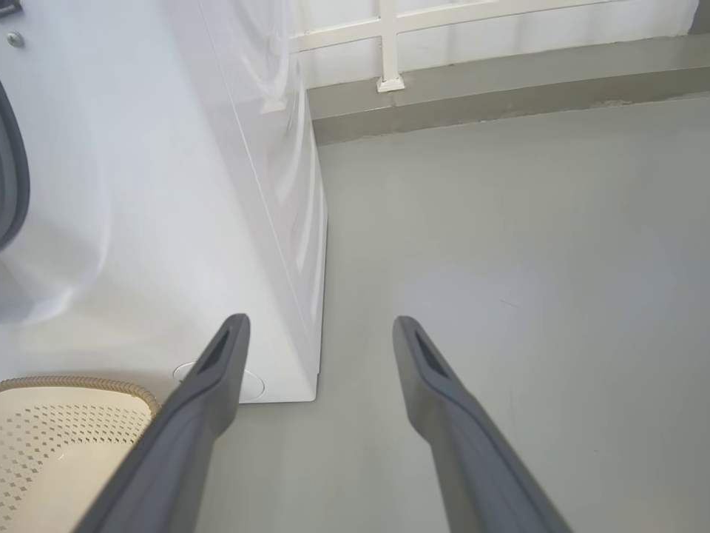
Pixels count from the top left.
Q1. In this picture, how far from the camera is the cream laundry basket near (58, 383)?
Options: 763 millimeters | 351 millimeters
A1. 351 millimeters

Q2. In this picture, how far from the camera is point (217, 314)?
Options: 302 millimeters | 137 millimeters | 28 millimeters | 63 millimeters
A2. 302 millimeters

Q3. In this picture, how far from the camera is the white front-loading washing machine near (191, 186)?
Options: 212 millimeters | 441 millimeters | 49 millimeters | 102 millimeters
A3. 212 millimeters

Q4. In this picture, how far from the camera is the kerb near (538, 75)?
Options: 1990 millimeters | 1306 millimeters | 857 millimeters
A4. 857 millimeters

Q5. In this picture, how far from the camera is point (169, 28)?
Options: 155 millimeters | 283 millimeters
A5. 155 millimeters

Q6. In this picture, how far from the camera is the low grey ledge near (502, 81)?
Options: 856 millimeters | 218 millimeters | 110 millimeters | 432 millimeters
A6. 856 millimeters

